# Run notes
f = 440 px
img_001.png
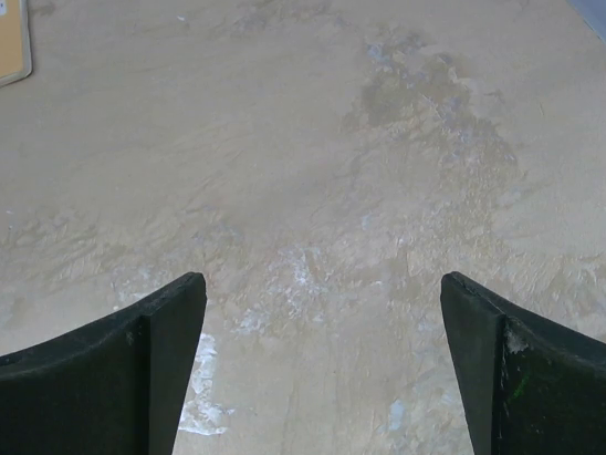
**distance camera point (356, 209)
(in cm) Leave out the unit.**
28.5

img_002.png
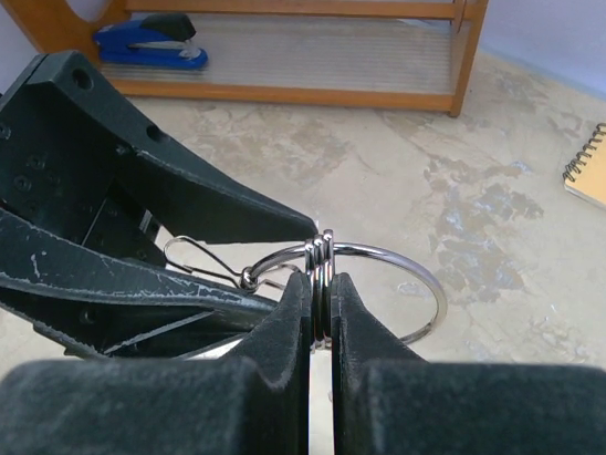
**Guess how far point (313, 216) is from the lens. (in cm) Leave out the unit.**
45.6

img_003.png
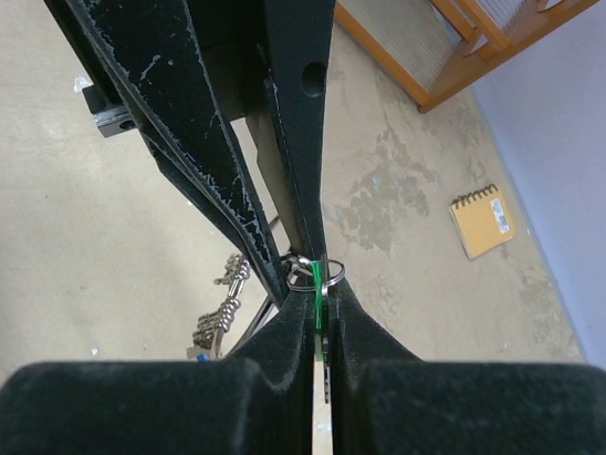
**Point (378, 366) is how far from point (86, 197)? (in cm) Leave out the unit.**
43.7

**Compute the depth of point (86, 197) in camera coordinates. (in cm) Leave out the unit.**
41.5

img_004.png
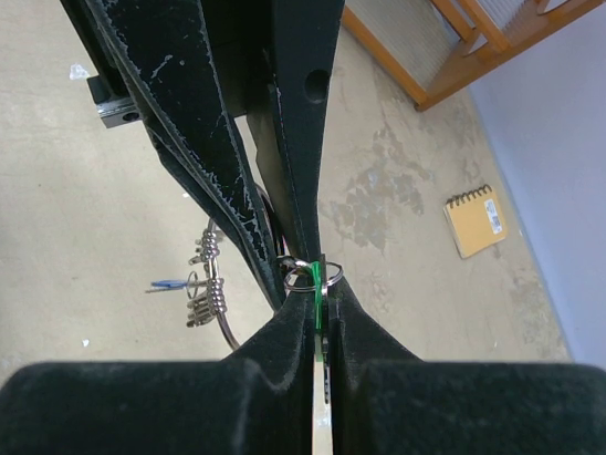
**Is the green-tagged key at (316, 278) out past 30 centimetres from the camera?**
No.

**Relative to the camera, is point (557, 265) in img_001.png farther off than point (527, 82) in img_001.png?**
No.

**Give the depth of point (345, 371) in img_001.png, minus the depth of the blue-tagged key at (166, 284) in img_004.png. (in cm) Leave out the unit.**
-17.3

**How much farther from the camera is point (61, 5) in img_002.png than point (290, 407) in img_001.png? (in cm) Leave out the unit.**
29.0

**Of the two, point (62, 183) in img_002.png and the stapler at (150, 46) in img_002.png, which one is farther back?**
stapler at (150, 46) in img_002.png

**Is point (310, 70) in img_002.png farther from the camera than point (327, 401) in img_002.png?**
Yes.

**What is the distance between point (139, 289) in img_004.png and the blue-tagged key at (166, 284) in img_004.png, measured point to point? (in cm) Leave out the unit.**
2.5

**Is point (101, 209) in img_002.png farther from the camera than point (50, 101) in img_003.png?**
No.

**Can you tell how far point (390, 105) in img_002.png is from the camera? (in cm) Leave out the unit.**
49.6

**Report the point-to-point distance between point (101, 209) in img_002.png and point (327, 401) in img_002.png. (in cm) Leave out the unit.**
25.6

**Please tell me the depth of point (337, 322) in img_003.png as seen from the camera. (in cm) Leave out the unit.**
9.8

